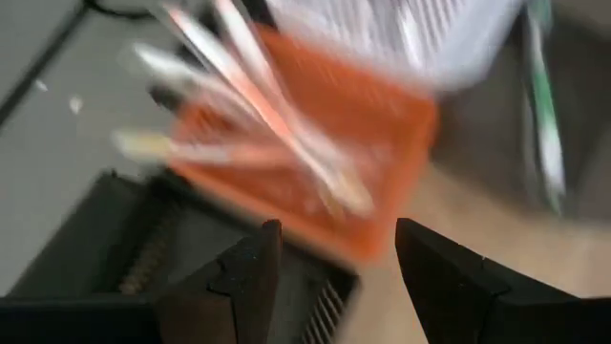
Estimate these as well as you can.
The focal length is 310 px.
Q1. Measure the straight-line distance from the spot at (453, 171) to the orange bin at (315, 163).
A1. I get 11.6 cm.

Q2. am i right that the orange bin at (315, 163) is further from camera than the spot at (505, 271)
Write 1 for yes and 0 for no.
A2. 1

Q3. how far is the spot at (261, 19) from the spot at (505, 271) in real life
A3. Around 20.7 cm.

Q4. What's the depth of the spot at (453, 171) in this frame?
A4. It's roughly 24.3 cm from the lens.

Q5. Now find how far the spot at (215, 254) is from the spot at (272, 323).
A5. About 6.7 cm apart.

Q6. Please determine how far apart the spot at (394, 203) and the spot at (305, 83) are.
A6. Estimated: 11.3 cm.

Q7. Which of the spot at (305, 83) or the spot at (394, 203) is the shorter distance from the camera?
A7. The spot at (394, 203) is closest.

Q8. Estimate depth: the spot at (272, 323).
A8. 22.7 cm, roughly.

